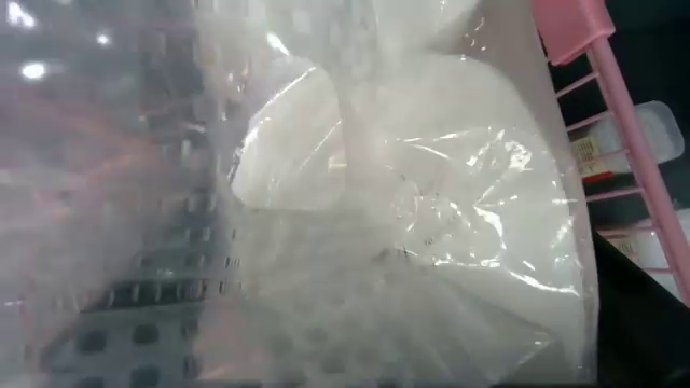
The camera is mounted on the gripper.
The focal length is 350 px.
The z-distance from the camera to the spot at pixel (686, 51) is 484mm.
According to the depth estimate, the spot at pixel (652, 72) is 465mm from the camera.
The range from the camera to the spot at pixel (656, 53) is 470mm.
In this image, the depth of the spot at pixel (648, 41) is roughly 471mm.
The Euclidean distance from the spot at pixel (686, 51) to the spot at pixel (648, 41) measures 64mm.
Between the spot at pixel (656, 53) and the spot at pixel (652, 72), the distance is 30mm.
